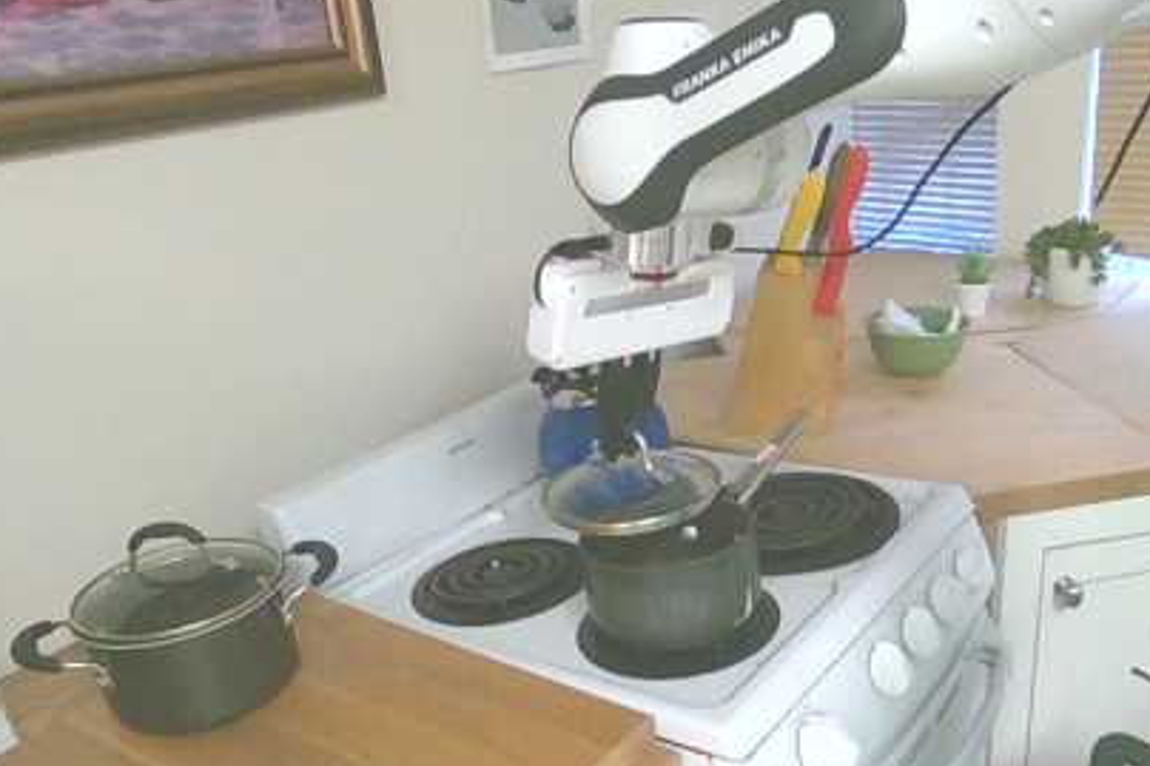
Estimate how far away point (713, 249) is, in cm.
92.2
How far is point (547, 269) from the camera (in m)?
0.851
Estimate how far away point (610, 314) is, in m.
0.892
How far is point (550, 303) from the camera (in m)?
0.856
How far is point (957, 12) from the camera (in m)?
0.607
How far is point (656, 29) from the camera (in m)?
0.811
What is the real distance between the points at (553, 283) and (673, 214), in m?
0.140
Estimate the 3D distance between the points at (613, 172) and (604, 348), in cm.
19.7
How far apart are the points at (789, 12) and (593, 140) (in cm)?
15.5
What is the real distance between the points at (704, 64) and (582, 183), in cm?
11.9
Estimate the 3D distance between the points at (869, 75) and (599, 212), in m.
0.203
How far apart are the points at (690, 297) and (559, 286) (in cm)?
14.1
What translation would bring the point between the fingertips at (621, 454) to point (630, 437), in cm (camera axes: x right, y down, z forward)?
0.8, -1.4, -1.8
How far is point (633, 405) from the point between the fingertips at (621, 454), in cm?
5.1
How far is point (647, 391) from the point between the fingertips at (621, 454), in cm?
6.2
